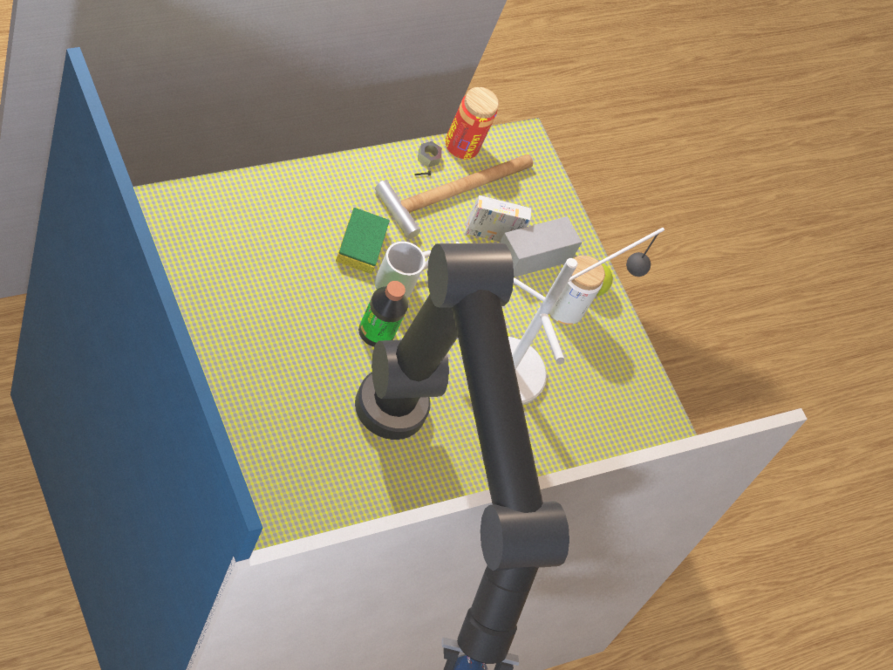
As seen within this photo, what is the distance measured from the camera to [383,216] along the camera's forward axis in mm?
3282

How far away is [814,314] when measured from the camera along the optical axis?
4.308 metres

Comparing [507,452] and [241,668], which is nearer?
[507,452]

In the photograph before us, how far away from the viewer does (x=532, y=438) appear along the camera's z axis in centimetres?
312.7

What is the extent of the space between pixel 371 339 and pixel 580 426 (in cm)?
37.7

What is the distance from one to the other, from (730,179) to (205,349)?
180.1 cm

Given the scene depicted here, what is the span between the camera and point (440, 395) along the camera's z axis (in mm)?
2984

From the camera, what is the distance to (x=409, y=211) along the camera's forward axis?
3.285 m

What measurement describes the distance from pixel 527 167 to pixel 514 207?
165 millimetres

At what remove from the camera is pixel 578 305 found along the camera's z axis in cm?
321.1

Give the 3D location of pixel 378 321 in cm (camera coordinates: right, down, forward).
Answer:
(-11.1, -2.2, 307.6)

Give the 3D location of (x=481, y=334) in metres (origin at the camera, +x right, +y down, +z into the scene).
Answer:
(0.049, -0.001, 2.657)

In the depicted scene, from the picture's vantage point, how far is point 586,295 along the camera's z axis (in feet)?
10.449

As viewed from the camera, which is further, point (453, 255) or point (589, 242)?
point (589, 242)

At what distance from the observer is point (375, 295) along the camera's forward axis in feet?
10.070

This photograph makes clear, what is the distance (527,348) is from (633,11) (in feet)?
5.862
